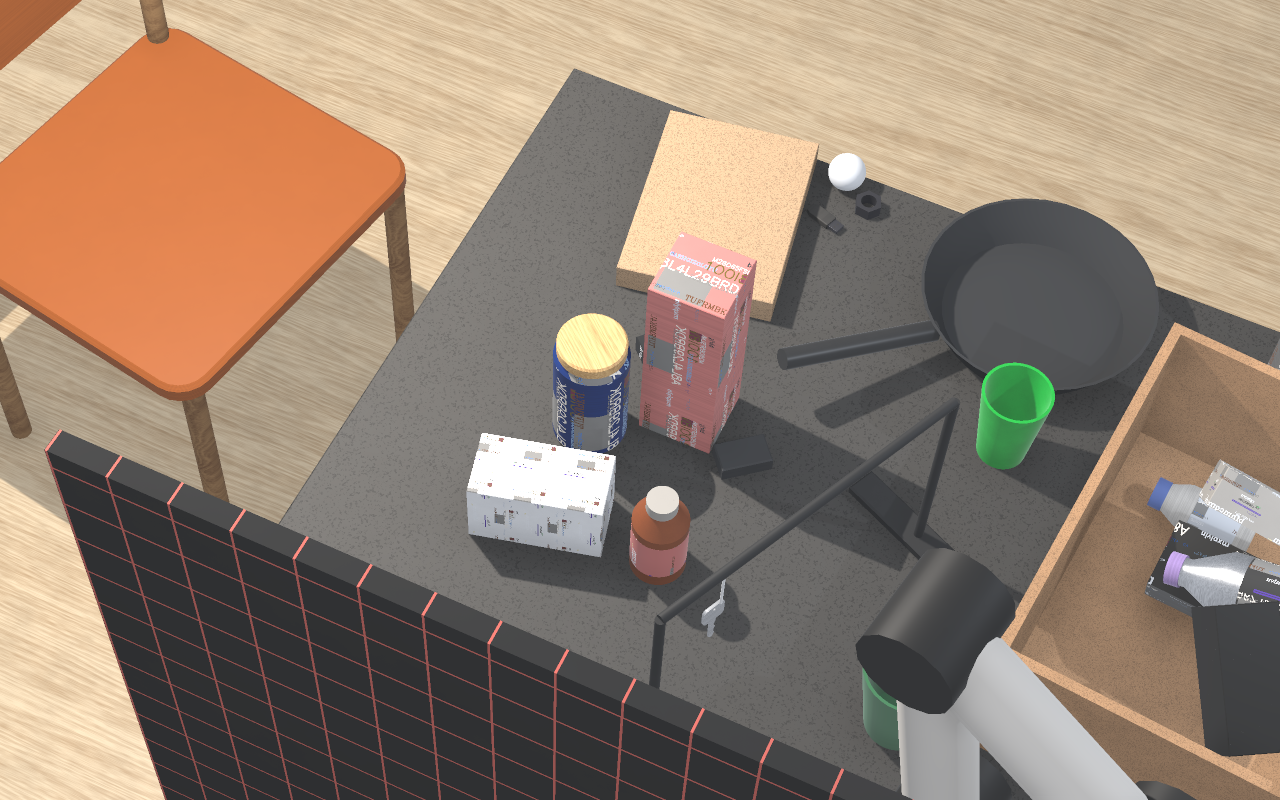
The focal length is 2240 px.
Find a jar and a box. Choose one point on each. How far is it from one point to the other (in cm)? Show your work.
Jar: pixel (591, 383), depth ≈ 207.0 cm
Box: pixel (541, 494), depth ≈ 205.8 cm
Gap across the image ≈ 11.2 cm
Depth gap = 207.0 - 205.8 = 1.2 cm
Total distance = √(gap across the image² + depth gap²) = √(11.2² + 1.2²) = 11.3 cm
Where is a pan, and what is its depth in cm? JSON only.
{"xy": [1023, 297], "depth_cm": 229.7}
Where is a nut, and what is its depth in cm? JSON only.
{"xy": [869, 199], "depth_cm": 235.9}
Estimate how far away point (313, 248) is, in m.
2.701
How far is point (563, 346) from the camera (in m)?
2.070
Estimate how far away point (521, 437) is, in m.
2.185
